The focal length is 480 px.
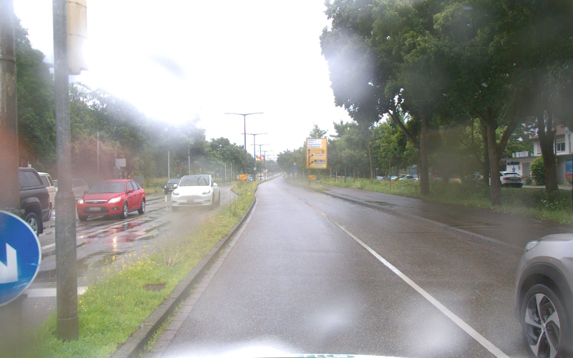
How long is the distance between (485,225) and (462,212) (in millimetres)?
4569

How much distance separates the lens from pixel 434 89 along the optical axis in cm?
2139

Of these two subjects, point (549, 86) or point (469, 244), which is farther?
point (549, 86)

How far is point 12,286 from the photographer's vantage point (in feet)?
9.99

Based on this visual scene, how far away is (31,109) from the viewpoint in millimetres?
50159

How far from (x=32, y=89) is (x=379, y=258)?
5169 centimetres

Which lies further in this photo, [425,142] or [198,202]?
[425,142]

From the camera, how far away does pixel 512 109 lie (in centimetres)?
1857

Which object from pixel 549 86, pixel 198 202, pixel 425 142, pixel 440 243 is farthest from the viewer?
pixel 425 142

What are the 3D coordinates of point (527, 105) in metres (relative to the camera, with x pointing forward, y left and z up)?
(18.33, -9.00, 2.57)

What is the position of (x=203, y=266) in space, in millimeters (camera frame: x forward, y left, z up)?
(7541, 1377, -1346)

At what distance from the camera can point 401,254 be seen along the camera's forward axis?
9.97m

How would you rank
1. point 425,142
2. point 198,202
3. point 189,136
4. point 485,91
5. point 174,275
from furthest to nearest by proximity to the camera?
point 189,136
point 425,142
point 198,202
point 485,91
point 174,275

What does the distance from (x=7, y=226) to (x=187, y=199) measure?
1931 centimetres

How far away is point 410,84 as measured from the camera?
21977 mm

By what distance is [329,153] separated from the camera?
235 ft

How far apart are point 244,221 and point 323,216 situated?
13.3ft

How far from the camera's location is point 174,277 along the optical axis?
6544 millimetres

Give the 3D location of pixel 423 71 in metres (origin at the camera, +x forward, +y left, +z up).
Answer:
(19.32, -5.31, 4.00)

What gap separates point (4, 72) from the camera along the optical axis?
47.8m

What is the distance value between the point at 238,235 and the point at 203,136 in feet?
185

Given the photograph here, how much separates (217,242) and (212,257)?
1591 mm

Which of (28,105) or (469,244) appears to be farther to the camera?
(28,105)
